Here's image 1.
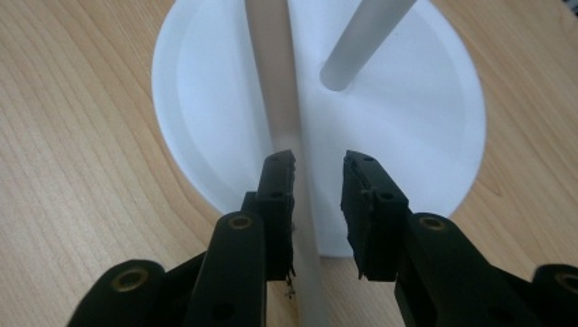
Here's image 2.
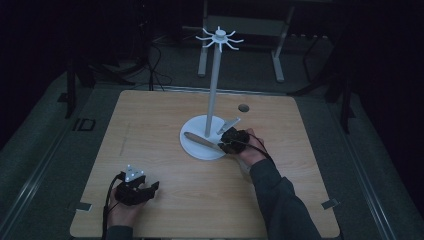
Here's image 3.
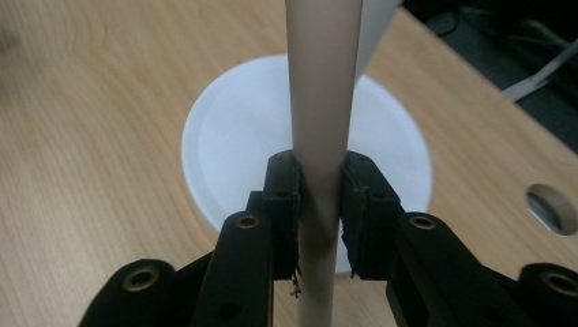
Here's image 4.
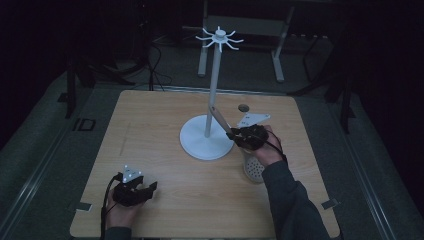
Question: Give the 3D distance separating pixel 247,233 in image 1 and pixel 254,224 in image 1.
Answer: approx. 4 mm

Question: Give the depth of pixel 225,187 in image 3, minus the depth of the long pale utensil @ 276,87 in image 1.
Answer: 56 mm

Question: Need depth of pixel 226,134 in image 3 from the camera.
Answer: approx. 242 mm

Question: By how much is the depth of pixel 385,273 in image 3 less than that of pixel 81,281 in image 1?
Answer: 57 mm

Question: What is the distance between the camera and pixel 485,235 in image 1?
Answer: approx. 183 mm

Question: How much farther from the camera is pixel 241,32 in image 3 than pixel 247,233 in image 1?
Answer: 256 mm

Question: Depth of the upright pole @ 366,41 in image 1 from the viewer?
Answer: approx. 138 mm

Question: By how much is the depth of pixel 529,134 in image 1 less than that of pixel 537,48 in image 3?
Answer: 1250 mm

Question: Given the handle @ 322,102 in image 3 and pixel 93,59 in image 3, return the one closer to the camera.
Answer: the handle @ 322,102 in image 3

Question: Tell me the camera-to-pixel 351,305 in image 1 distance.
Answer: approx. 156 mm

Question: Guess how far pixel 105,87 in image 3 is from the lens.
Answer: approx. 258 mm

